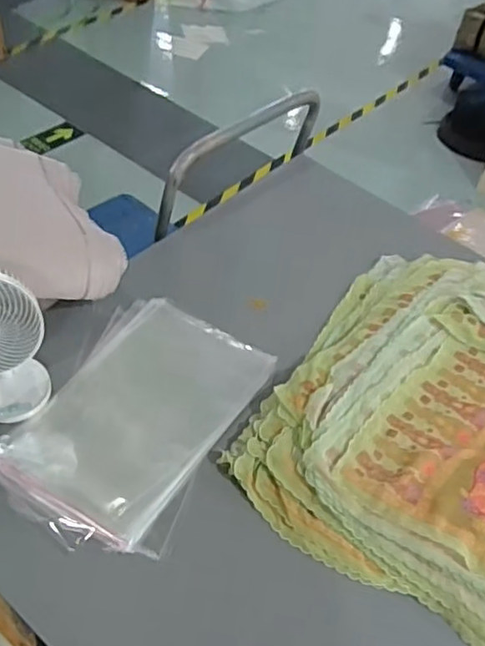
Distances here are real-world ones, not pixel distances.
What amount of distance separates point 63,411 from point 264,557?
422 mm

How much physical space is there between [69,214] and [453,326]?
70.8cm

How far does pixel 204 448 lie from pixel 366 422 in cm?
26.9

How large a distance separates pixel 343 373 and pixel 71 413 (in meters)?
0.471

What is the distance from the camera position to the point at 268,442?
90.5 cm

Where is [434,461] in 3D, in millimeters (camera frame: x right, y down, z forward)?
(306, 232, 908)

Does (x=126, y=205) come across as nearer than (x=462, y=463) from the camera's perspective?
No

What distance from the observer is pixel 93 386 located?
1.022 m

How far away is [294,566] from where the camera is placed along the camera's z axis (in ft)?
2.693

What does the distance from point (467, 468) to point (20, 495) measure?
704 millimetres

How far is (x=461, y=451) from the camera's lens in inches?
36.66

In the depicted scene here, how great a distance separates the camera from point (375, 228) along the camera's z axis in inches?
56.71

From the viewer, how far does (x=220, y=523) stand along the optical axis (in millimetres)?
845

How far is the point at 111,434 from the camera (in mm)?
978

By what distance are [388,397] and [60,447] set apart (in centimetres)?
55.4

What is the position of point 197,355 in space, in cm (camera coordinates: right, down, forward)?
(-8.7, 7.9, 111.6)

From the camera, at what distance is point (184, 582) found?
0.793 meters

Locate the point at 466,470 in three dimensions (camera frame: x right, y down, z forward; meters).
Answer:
(0.357, 0.246, 0.909)

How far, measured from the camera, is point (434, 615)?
2.560 ft
